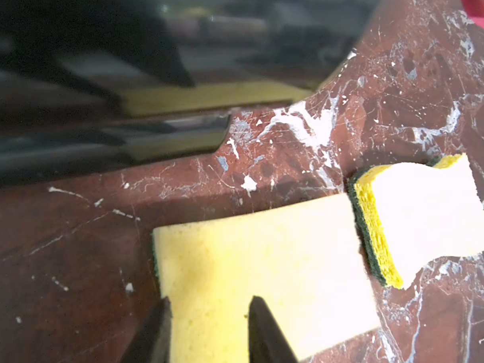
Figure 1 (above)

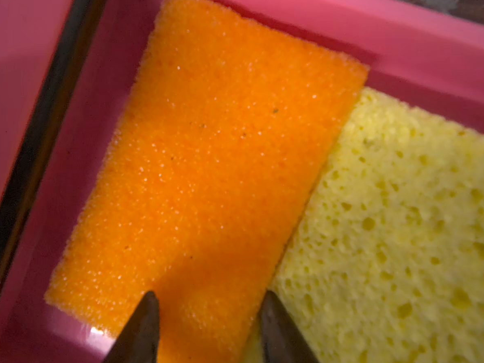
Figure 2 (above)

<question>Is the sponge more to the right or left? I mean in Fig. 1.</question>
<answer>right</answer>
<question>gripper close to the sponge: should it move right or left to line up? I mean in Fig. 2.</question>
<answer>right</answer>
